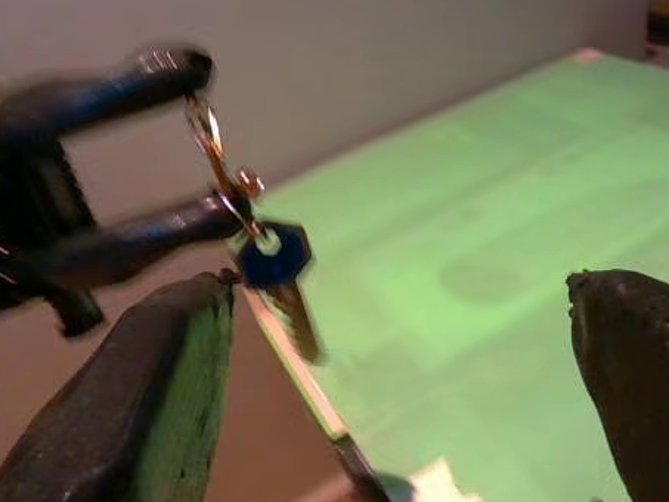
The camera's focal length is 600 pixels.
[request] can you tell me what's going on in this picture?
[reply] a dark gripper is holding a blue-headed key by its ring near the edge of a green surface, with another pair of dark jaws open in the foreground.
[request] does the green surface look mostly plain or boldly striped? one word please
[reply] plain
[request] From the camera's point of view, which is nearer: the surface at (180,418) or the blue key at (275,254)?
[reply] the surface at (180,418)
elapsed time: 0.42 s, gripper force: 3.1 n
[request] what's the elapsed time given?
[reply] 0.42 s
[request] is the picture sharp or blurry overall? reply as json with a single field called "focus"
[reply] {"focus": "blurry"}
